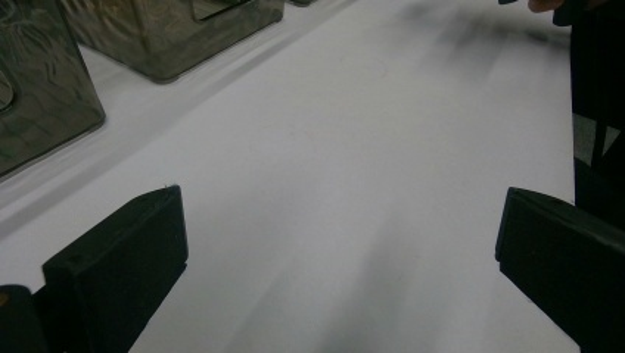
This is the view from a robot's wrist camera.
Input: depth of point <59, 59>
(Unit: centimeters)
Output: 15.1cm
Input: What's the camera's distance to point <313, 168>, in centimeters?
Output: 18.8cm
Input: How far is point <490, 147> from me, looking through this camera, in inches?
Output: 8.7in
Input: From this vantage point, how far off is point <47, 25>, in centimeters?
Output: 14.0cm
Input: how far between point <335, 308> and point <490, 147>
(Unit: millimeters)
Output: 161mm
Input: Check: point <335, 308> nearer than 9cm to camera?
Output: no
